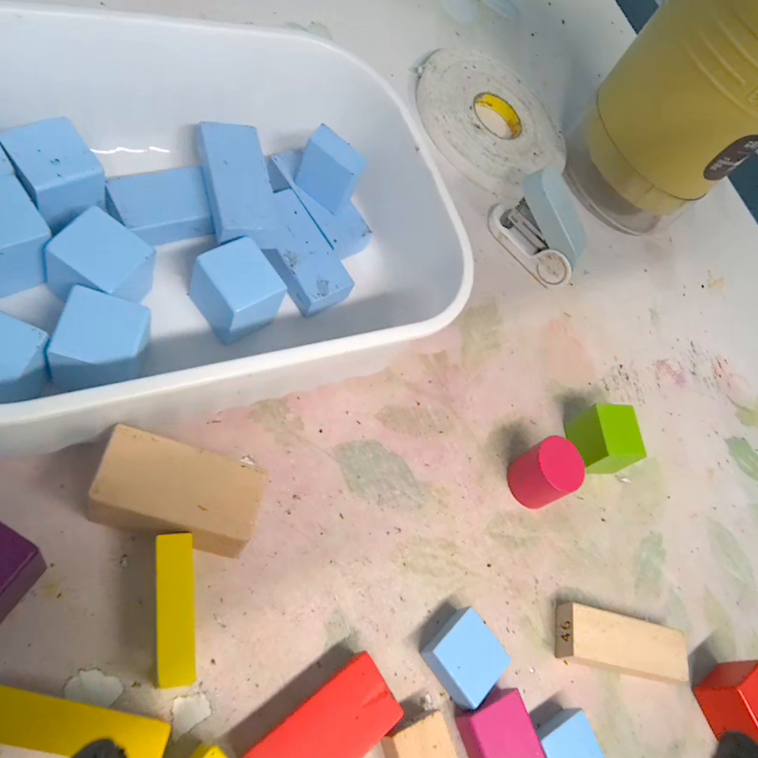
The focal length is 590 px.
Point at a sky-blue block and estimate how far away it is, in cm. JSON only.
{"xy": [467, 657], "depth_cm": 26.6}
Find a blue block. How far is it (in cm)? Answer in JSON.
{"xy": [60, 171], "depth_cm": 25.0}
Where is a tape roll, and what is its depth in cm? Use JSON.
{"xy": [491, 126], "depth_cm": 43.7}
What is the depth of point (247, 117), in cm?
30.6
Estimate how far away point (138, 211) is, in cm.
27.3
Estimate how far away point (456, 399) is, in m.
0.334
